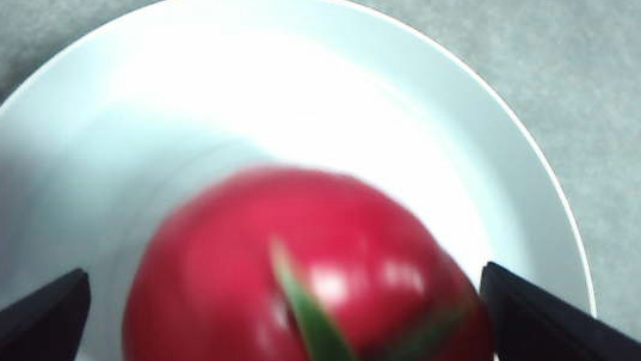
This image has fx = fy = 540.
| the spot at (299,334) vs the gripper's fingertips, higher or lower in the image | lower |
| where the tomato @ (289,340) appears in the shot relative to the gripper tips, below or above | below |
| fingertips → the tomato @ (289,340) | 3 cm |
